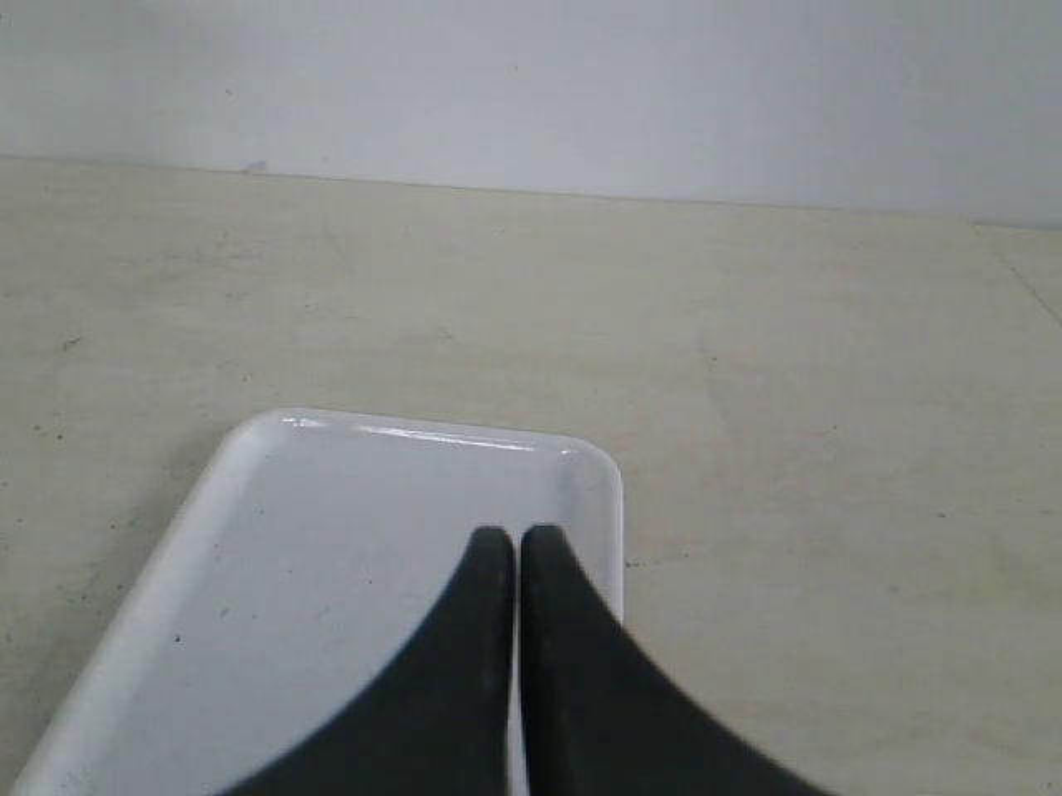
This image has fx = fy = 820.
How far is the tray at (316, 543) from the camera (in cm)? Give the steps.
Physical size: about 23.2 cm
Edge pixels: (83, 672), (592, 448)
Apparent size = sqrt((592 - 83)^2 + (672 - 448)^2) = 556 px
Depth = focal length * physical size / apparent size = 820 * 23.2 / 556 = 34.2 cm
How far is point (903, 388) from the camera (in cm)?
47.8
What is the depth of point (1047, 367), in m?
0.50
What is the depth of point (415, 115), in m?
0.64
